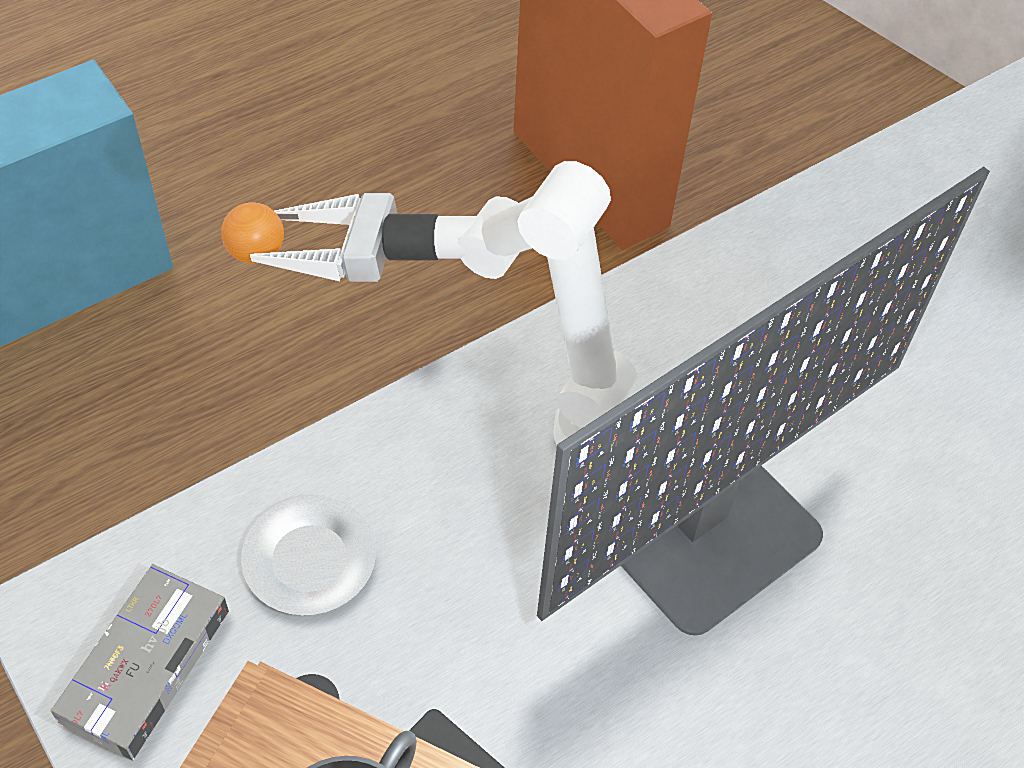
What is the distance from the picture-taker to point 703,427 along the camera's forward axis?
1.297 m

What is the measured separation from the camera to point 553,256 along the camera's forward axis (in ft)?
4.519

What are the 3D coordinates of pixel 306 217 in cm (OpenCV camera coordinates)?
(-25.8, -20.9, 172.1)

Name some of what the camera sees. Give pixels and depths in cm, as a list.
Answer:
- box (141, 661): 143.8 cm
- plate (308, 555): 155.3 cm

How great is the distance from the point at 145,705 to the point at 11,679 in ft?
0.542

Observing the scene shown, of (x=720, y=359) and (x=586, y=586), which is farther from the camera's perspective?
(x=586, y=586)

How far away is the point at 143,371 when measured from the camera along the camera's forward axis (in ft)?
8.705

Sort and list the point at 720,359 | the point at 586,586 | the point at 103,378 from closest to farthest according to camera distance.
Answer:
the point at 720,359 < the point at 586,586 < the point at 103,378

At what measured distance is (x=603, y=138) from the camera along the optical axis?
2.718 meters

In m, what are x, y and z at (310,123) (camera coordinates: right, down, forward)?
(-0.449, -0.580, 3.050)

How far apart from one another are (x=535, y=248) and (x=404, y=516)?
388 mm

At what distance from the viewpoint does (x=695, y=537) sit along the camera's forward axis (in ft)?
5.142

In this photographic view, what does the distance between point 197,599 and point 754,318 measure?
683mm

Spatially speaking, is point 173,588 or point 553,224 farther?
point 173,588

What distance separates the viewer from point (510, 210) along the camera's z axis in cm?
149.7

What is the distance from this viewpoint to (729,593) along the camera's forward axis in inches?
60.58

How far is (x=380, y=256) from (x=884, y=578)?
27.53 inches

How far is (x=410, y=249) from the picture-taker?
1.647 m
